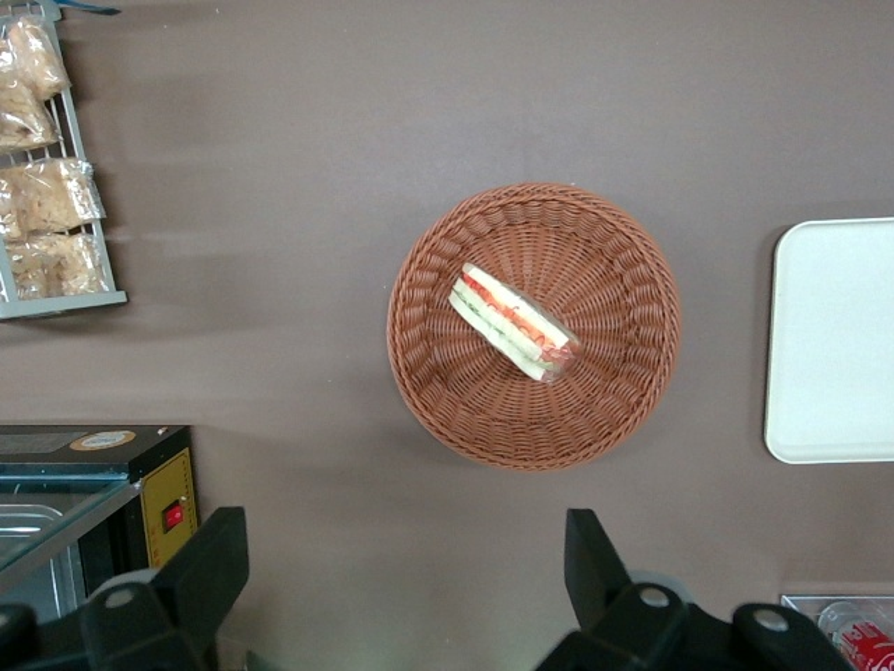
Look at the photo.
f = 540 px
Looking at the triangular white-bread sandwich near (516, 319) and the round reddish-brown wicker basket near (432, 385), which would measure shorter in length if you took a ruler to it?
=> The triangular white-bread sandwich
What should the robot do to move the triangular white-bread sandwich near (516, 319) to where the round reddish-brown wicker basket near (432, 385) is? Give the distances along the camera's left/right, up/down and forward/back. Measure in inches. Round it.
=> Left: 3 inches, down: 3 inches, forward: 4 inches
